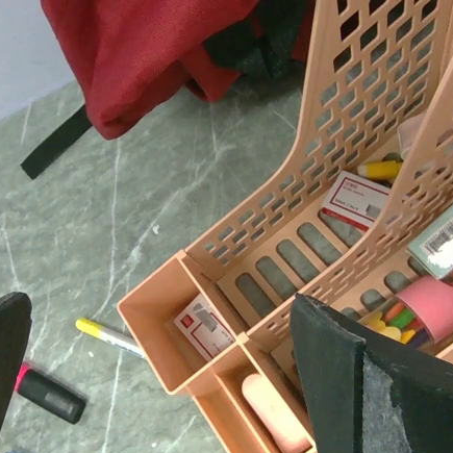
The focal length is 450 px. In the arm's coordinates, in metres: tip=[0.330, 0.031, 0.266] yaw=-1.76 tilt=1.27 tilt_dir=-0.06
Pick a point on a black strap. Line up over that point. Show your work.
Black strap: at (72, 129)
Spot straight below the gripper: (277, 369)
Error right in the image ≈ -0.236 m
Error up in the image ≈ 0.297 m
Image right, in the arm's axes = (cos(yaw), sin(yaw)) = (cos(-1.76), sin(-1.76)) = (-0.188, -0.982)
Image up, in the arm's axes = (-sin(yaw), cos(yaw)) = (0.982, -0.188)
Move = error right × image right + error up × image up = -0.236 × (-0.188, -0.982) + 0.297 × (0.982, -0.188) = (0.336, 0.176) m
Goal = tip + move = (0.330, 0.031) + (0.336, 0.176) = (0.666, 0.207) m
Distance to move = √(0.336² + 0.176²) = 0.379 m
Lined up before moving (within 0.02 m)? 0.379 ≥ 0.02, so no
